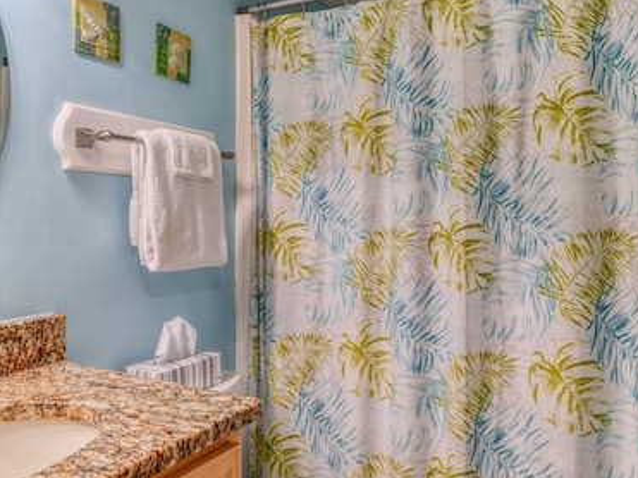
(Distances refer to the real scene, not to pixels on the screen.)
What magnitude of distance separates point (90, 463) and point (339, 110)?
1.33 m

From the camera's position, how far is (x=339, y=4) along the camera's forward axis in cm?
243

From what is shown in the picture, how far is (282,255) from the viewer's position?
1870mm

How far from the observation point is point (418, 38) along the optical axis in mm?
1666

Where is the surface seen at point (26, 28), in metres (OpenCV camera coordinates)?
(-0.64, -0.46, 1.21)

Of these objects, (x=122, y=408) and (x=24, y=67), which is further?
(x=24, y=67)

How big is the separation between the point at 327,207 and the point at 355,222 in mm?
110

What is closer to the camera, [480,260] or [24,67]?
[24,67]

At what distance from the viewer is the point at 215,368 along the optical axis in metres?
1.59

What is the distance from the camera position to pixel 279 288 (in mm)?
1879

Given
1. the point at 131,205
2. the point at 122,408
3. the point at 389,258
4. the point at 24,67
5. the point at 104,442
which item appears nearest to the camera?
the point at 104,442

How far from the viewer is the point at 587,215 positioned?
1.50 meters

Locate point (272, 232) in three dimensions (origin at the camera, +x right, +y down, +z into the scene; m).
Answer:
(-0.16, -0.02, 1.89)

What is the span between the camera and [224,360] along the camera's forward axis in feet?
6.22

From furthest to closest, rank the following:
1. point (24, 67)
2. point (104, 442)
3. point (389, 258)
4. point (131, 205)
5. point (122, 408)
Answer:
point (389, 258) → point (131, 205) → point (24, 67) → point (122, 408) → point (104, 442)

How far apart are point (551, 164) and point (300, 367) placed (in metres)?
0.98

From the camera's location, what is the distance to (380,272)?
1735 millimetres

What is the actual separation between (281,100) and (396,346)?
34.8 inches

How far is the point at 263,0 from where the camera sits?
6.82 ft

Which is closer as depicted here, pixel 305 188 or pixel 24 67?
pixel 24 67

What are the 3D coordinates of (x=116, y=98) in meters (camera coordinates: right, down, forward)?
(-0.53, -0.36, 1.44)

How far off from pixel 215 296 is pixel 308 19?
0.95m

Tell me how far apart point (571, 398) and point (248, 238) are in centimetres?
109
